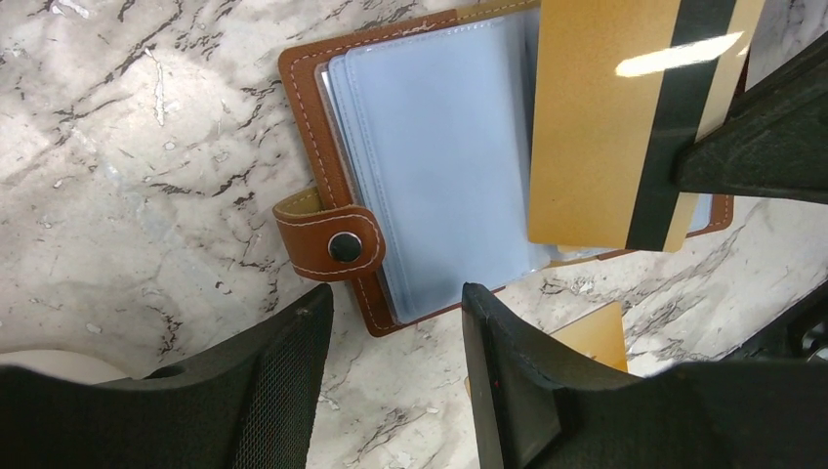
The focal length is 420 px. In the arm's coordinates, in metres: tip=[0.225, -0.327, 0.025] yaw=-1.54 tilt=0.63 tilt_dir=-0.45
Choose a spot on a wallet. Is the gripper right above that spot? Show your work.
Wallet: pixel (409, 90)
Where the gripper would land: (396, 290)
Gap right in the picture ≈ 0.005 m
Gap up in the picture ≈ 0.067 m
Picture right, in the arm's axes = (cos(yaw), sin(yaw)) = (cos(-1.54), sin(-1.54)) = (0.031, -1.000)
Picture up, in the arm's axes = (-sin(yaw), cos(yaw)) = (1.000, 0.031)
Move = gap right × picture right + gap up × picture up = 0.005 × (0.031, -1.000) + 0.067 × (1.000, 0.031) = (0.067, -0.003) m
Target = tip + move = (0.225, -0.327) + (0.067, -0.003) = (0.292, -0.330) m
Distance to move = √(0.067² + (-0.003)²) = 0.067 m
Lined up (within 0.02 m)? 0.067 ≥ 0.02, so no
